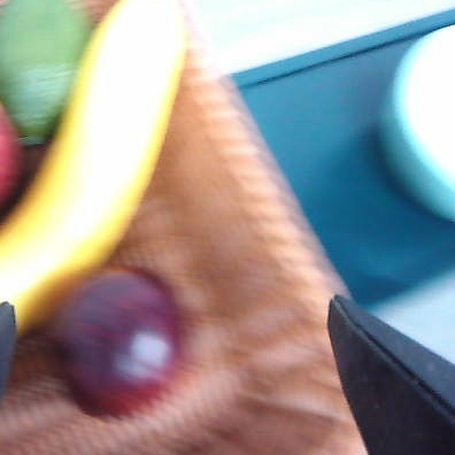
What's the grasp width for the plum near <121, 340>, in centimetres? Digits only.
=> 4.6
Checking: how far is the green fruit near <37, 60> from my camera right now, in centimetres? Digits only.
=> 24.8
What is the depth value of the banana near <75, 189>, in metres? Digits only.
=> 0.230
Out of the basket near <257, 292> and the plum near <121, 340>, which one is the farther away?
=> basket
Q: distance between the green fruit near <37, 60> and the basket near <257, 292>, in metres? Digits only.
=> 0.149
